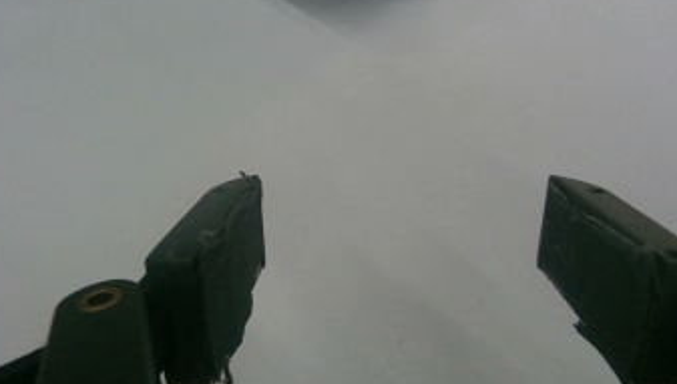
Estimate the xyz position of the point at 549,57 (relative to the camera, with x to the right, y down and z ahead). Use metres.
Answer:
(0.111, -0.071, 0.222)

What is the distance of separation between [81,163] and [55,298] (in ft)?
0.201

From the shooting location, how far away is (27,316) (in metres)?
0.174

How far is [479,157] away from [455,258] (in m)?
0.050

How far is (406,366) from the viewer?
0.517 feet

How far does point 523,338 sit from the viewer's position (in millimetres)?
160

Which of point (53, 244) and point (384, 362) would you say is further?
point (53, 244)

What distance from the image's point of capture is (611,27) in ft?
0.755

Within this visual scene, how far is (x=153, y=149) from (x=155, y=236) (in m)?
0.044

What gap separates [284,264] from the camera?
0.582ft

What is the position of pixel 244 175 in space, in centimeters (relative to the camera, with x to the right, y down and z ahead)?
(-4.2, -0.7, 19.6)

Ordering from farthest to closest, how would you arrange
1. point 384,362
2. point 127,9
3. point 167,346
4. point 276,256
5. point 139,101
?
point 127,9
point 139,101
point 276,256
point 384,362
point 167,346

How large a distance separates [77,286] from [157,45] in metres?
0.130

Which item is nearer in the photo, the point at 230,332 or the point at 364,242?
the point at 230,332

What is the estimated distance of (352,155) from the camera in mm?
199

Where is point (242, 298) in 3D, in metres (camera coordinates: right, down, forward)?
(-0.018, 0.020, 0.086)

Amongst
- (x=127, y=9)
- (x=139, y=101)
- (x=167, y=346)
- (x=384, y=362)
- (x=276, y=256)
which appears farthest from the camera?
(x=127, y=9)

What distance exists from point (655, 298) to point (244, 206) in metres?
0.074

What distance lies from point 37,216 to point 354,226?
0.135m

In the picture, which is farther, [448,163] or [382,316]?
[448,163]

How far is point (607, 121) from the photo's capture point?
202 mm

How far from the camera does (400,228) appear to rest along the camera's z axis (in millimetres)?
182

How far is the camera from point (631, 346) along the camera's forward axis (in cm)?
6.9
